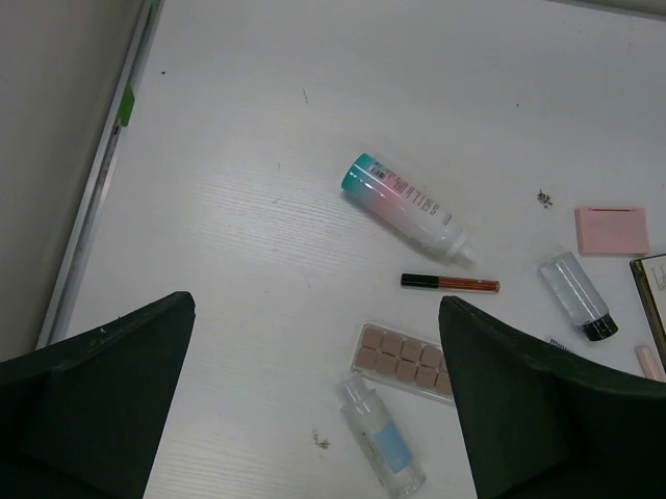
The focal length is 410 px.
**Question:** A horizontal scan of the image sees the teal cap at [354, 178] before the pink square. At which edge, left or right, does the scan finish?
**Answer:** Right.

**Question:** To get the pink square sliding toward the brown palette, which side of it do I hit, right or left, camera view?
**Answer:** Right.

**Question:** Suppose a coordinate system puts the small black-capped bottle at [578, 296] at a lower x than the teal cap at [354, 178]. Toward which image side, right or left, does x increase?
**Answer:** Left.

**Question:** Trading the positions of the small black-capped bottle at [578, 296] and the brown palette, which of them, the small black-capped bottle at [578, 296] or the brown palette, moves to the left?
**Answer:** The small black-capped bottle.

